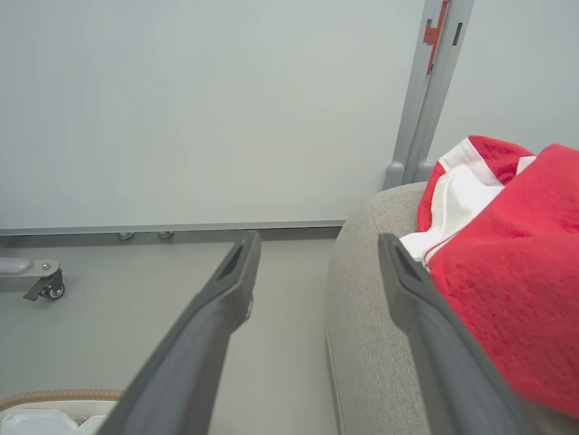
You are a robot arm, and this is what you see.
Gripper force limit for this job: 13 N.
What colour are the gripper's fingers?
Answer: Dark grey
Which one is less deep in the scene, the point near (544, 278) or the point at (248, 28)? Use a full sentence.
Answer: The nearer to the camera, of the point near (544, 278) and the point at (248, 28), is the point near (544, 278).
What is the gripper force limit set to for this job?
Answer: The gripper force limit is 13 N.
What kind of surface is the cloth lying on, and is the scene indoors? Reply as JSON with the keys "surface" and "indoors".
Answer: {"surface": "rounded, fabric-covered seat or cushion", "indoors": true}
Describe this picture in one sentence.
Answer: Two dark gripper fingers reach into a room with a pale floor and white panels, where a red and white cloth lies on a grey upholstered piece at the right.
